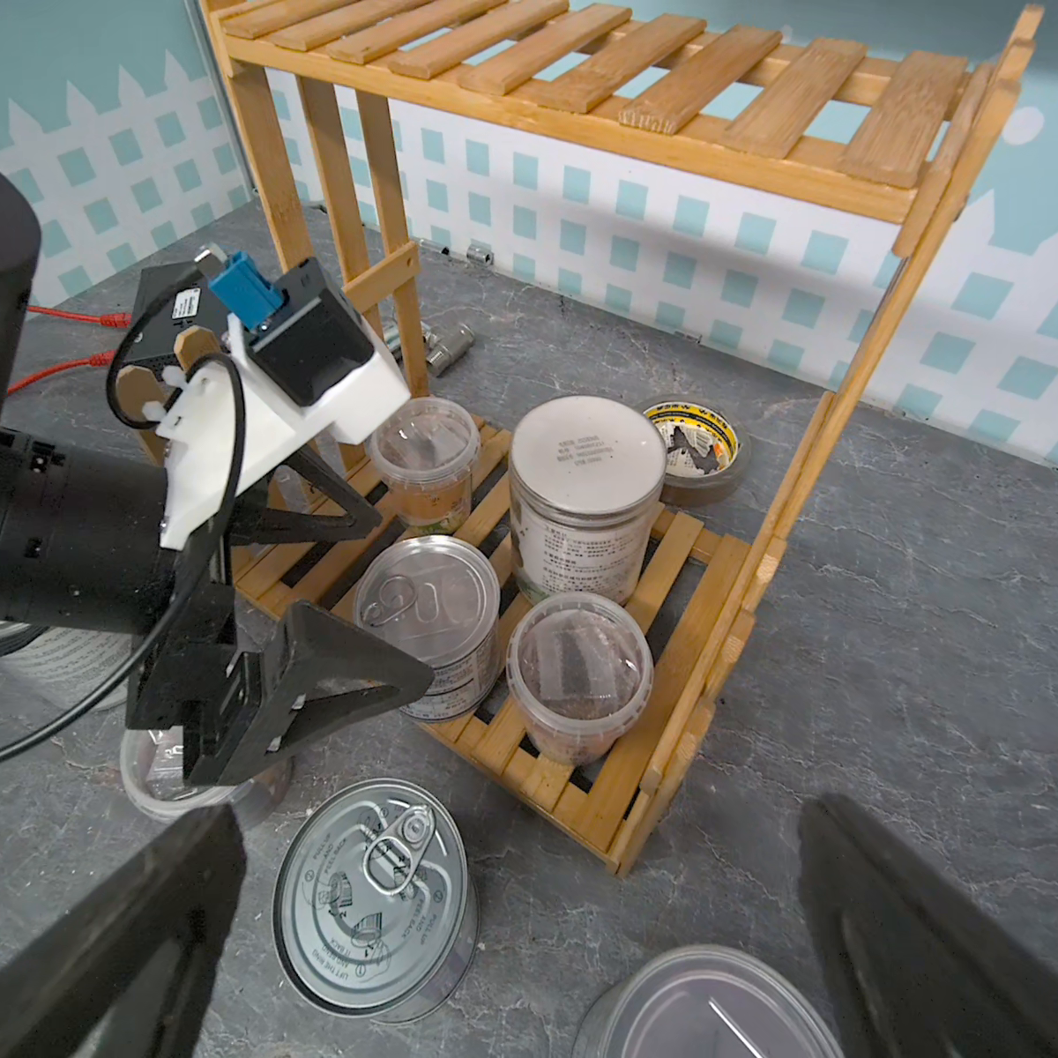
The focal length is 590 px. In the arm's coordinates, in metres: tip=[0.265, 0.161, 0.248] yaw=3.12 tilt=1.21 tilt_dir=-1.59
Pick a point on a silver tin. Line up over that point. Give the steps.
Silver tin: pixel (374, 901)
Going straight down, the gripper lands at: (518, 1010)
Error right in the picture ≈ -0.057 m
Error up in the picture ≈ 0.025 m
Picture right, in the arm's axes = (cos(yaw), sin(yaw)) = (cos(3.12), sin(3.12)) = (-1.000, 0.022)
Picture up, in the arm's axes = (-sin(yaw), cos(yaw)) = (-0.022, -1.000)
Move = error right * picture right + error up * picture up = -0.057 * (-1.000, 0.022) + 0.025 * (-0.022, -1.000) = (0.056, -0.026) m
Target = tip + move = (0.265, 0.161) + (0.056, -0.026) = (0.321, 0.135) m
Length of the move = sqrt(0.056^2 + (-0.026)^2) = 0.062 m
Lined up before moving (within 0.02 m)? 0.062 >= 0.02, so no
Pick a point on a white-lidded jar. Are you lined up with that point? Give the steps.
White-lidded jar: pixel (579, 663)
Going straight down, the gripper lands at: (518, 1010)
Error right in the picture ≈ 0.028 m
Error up in the picture ≈ 0.119 m
Picture right, in the arm's axes = (cos(yaw), sin(yaw)) = (cos(3.12), sin(3.12)) = (-1.000, 0.022)
Picture up, in the arm's axes = (-sin(yaw), cos(yaw)) = (-0.022, -1.000)
Move = error right * picture right + error up * picture up = 0.028 * (-1.000, 0.022) + 0.119 * (-0.022, -1.000) = (-0.031, -0.118) m
Target = tip + move = (0.265, 0.161) + (-0.031, -0.118) = (0.234, 0.043) m
Length of the move = sqrt((-0.031)^2 + (-0.118)^2) = 0.122 m
Lined up (within 0.02 m)? 0.122 >= 0.02, so no
